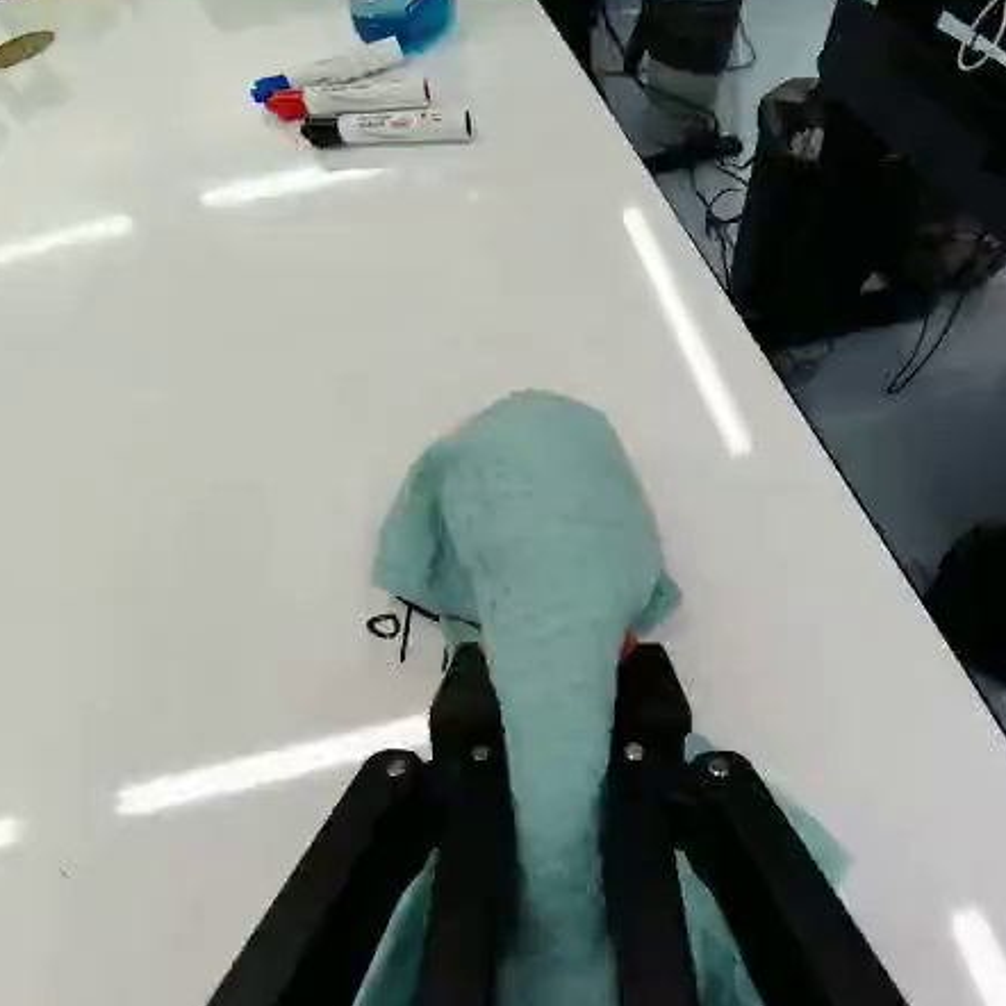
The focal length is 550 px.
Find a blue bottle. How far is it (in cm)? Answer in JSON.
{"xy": [403, 3], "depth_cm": 41.4}
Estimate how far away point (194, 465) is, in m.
0.261
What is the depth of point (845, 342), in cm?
130.2
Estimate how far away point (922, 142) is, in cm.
60.3
